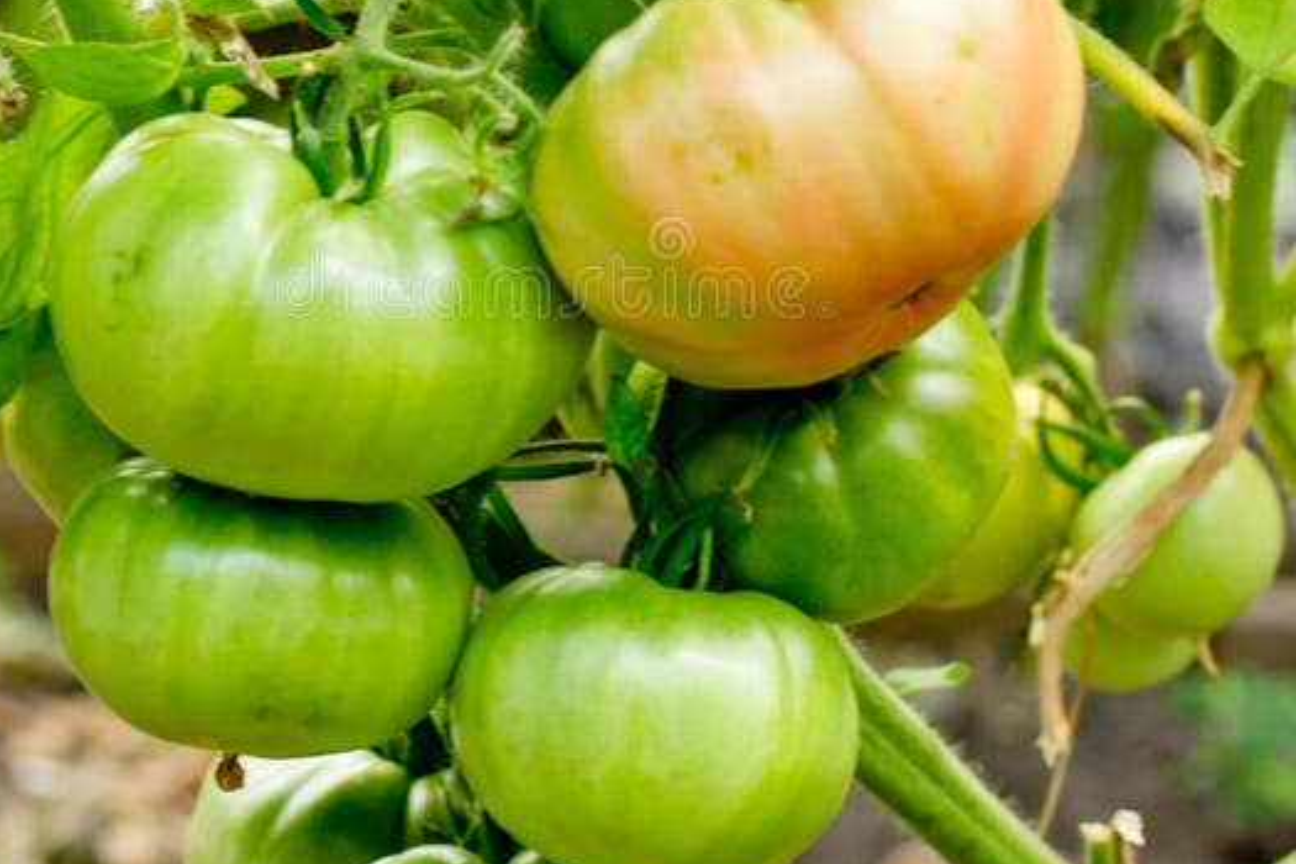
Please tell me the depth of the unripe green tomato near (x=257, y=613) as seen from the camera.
Close to 59.7 centimetres.
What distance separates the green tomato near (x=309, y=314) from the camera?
Depth: 57.1 centimetres.
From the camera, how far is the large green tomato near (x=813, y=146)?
I'd estimate 55.7 centimetres.
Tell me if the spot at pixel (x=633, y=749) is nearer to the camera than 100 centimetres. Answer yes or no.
yes
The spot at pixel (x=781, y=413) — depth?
The depth is 64.0 centimetres.
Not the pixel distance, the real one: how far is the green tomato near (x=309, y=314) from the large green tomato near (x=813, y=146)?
Roughly 8.6 centimetres.
